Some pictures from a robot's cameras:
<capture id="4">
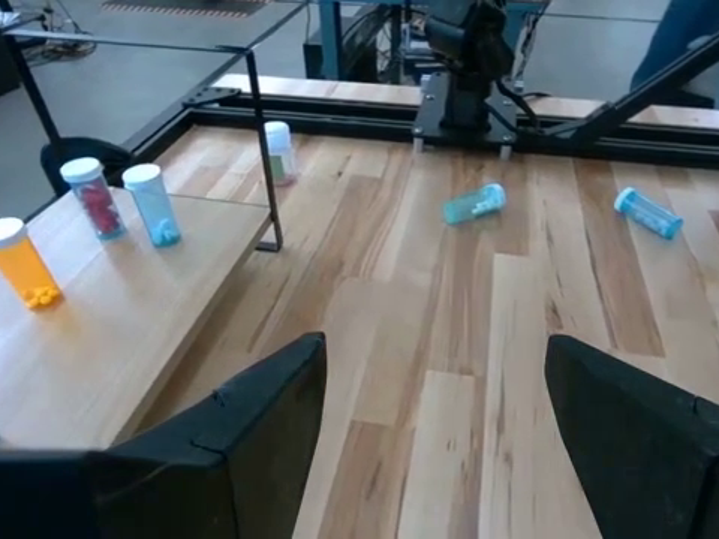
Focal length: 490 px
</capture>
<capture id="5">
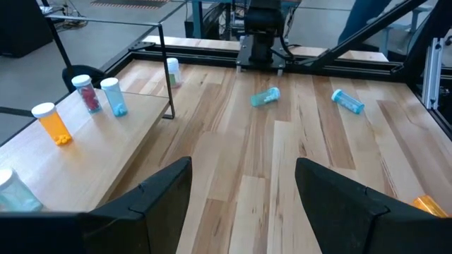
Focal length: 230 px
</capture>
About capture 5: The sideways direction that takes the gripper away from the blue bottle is left.
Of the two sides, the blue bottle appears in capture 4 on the right.
